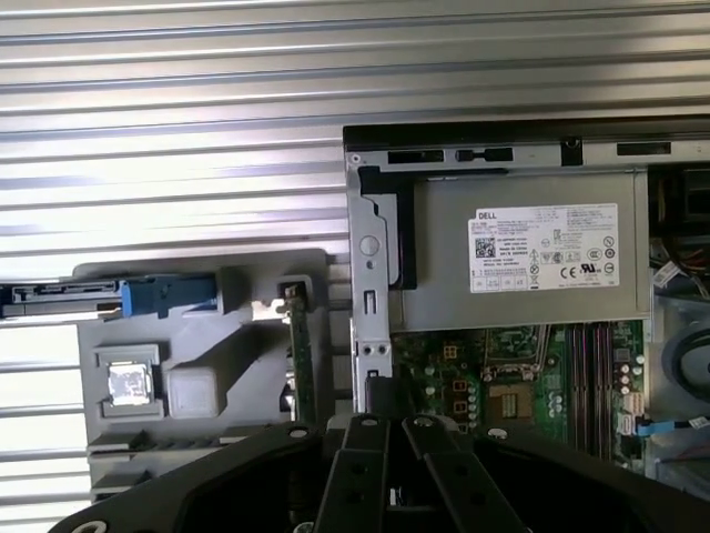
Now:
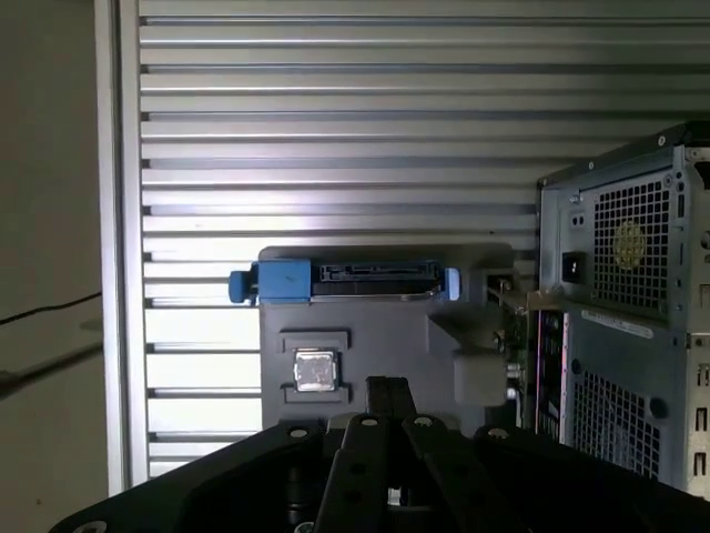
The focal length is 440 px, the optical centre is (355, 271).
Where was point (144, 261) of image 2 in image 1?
out of view
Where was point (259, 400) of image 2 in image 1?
[82, 415]
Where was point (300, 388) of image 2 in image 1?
[115, 402]
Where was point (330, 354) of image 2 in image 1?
[142, 367]
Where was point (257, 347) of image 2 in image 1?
[77, 362]
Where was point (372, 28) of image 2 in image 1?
[172, 40]
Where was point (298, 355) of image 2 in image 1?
[111, 369]
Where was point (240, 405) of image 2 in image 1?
[65, 421]
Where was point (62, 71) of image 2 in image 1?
out of view
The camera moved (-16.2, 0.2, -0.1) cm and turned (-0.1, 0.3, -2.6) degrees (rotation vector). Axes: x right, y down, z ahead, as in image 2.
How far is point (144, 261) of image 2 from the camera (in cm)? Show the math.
Same point in image 1: out of view, so can't triangulate
Depth by eye ≈ 37.6 cm
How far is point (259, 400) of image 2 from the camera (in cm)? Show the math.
Same point in image 1: (82, 415)
Lens distortion: small
Corrected for the turn = (82, 415) rotated by (0.1, -0.3, 2.6) degrees = (73, 402)
Parallax in x = 73 − 259 = -186 px
Pixels from centre = 73 − 355 = -282 px
Depth = (focal length × move right − pixels from centre × move ahead) ÷ parallax = (440 × (-16.2) − (-282) × (-0.1)) ÷ (-186) = (-7128 − 28.2) ÷ (-186) = -7156.2 ÷ (-186) = 38.5 cm
